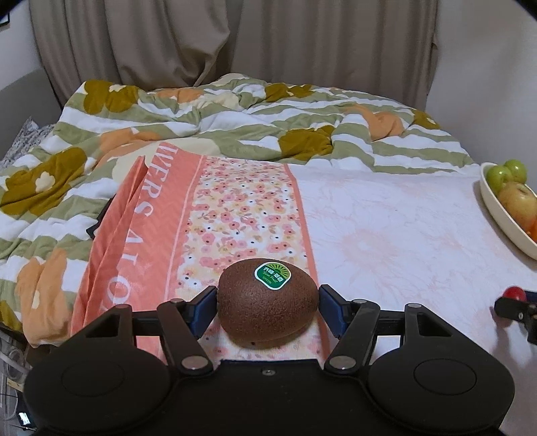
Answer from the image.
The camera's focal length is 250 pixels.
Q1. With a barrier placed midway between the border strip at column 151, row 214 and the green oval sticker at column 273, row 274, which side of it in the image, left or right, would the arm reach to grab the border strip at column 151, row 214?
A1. Left

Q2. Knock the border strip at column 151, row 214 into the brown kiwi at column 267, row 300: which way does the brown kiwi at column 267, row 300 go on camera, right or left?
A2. Right

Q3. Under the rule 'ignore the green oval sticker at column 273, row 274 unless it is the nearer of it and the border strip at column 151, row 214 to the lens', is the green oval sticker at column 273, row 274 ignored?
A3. No

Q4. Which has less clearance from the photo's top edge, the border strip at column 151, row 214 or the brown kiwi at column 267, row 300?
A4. The border strip

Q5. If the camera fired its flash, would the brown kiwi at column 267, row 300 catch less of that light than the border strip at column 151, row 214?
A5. No

